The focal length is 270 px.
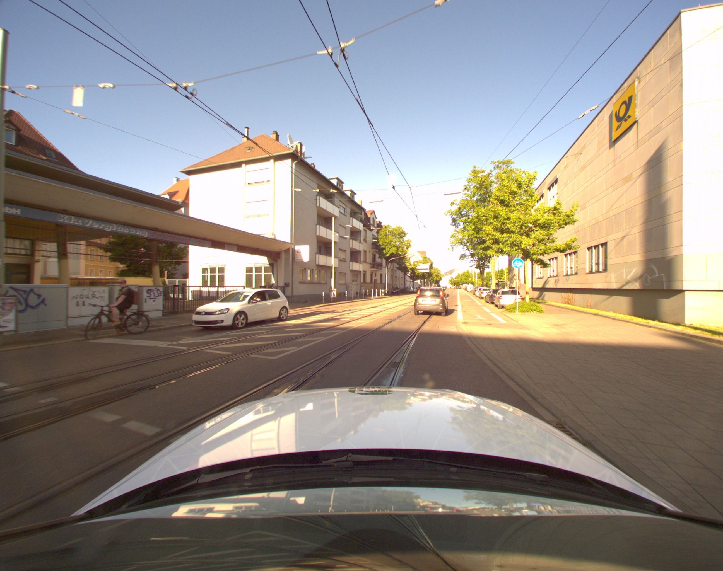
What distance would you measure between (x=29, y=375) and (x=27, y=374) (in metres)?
0.19

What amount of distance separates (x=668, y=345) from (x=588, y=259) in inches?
489

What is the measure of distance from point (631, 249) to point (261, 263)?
80.3 feet

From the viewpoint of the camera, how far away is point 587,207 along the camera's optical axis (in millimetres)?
17753

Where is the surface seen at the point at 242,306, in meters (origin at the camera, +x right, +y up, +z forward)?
(-4.53, -0.82, 9.90)

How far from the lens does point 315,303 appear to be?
75.4 feet

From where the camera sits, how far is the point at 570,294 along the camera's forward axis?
20.6m

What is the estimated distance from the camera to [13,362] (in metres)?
5.31

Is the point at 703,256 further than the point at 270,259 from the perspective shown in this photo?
No

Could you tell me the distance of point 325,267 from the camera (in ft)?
94.5

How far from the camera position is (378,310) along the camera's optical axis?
16839 mm

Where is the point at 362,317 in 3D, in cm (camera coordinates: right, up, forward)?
(-19, -160, 1327)

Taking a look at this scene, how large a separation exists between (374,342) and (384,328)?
239cm

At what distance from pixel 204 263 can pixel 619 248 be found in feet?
102

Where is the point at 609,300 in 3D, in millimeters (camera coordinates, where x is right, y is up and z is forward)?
(13712, -948, 15258)

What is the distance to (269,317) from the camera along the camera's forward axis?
11.4 meters

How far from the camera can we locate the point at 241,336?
7.98 metres

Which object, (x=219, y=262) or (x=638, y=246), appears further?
(x=219, y=262)

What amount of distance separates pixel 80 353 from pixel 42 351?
1.03m

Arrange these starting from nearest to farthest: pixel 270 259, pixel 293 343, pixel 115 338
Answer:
pixel 293 343, pixel 115 338, pixel 270 259

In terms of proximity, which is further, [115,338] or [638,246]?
[638,246]

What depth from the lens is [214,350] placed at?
628 cm

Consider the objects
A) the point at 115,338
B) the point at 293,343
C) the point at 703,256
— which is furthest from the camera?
the point at 703,256
